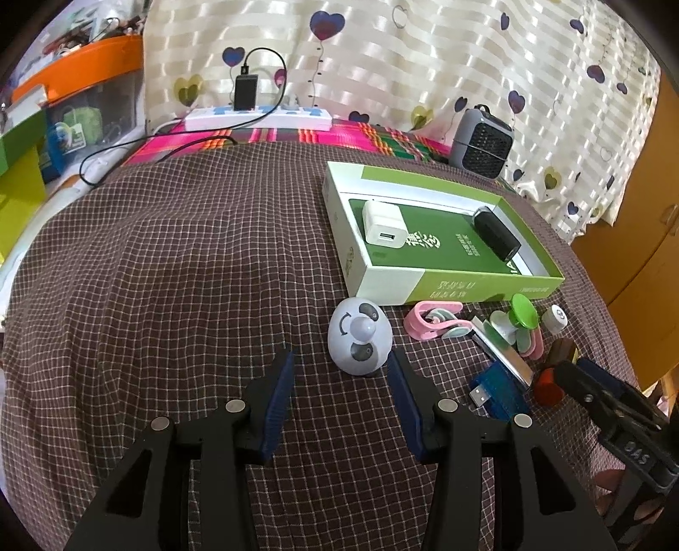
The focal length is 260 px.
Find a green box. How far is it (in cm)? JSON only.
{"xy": [444, 261], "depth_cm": 21.7}
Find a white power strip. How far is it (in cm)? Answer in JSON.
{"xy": [208, 117], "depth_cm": 31.6}
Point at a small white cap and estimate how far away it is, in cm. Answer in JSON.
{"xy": [555, 320], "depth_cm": 18.7}
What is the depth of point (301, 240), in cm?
19.6
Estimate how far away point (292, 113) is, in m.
0.361
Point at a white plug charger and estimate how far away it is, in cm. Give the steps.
Pixel: (382, 218)
Endpoints: (363, 220), (407, 228)
Size in pixels = √((407 − 363)² + (228 − 220)²) = 45 px
True size ≈ 3.6 cm
Distance = focal length × true size / size in pixels = 260 × 3.6 / 45 = 20.8 cm
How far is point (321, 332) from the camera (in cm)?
15.2
